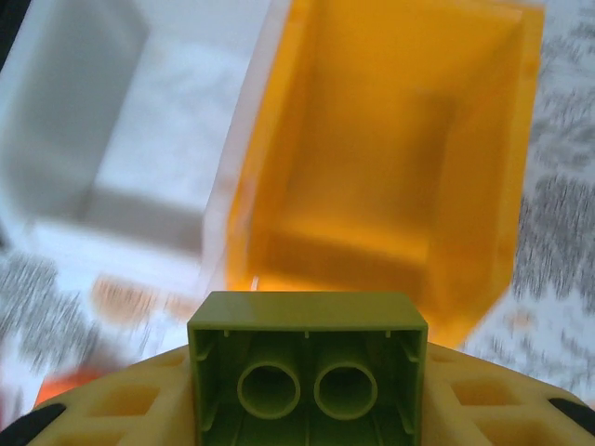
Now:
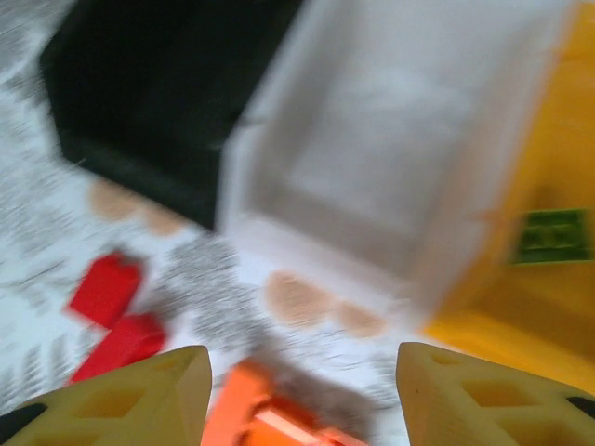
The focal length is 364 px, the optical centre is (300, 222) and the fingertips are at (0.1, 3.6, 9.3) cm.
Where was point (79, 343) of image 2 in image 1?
out of view
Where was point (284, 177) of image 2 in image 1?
[95, 180]
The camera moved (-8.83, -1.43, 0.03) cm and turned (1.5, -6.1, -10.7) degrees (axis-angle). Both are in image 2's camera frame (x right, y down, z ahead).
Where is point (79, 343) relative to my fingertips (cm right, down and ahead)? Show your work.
Match in image 1: out of view, so can't triangulate
Depth ≈ 23.4 cm
Right of the camera ≈ -14.4 cm
Down from the camera ≈ 7.9 cm
From the fingertips = (right, down, depth) − fingertips = (-14.4, 7.9, 23.4) − (0.1, 3.6, 9.3) = (-14.5, 4.3, 14.1) cm
Is that point where the fingertips would close? no
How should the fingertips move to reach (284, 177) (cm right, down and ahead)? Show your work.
Match in image 1: (95, 180)
Lens distortion: small
Without the rotation = (95, 180) rotated by (-1.5, 6.1, 10.7) degrees = (153, 160)
Disparity in x = 153 − 284 = -131 px
Pixels from centre = 153 − 300 = -147 px
Depth = (focal length × move right − pixels from centre × move ahead) / disparity = (364 × (-8.83) − (-147) × 0.03) / (-131) = (-3214.12 − (-4.41)) / (-131) = -3209.71 / (-131) = 24.5 cm
Right of the camera = (x − centre x) × depth / focal length = (284 − 300) × 24.5 / 364 = -1.1 cm
Down from the camera = (y − centre y) × depth / focal length = (177 − 222) × 24.5 / 364 = -3.0 cm
From the fingertips = (right, down, depth) − fingertips = (-1.1, -3.0, 24.5) − (0.1, 3.6, 9.3) = (-1.2, -6.6, 15.2) cm
Is that point where the fingertips would close? no
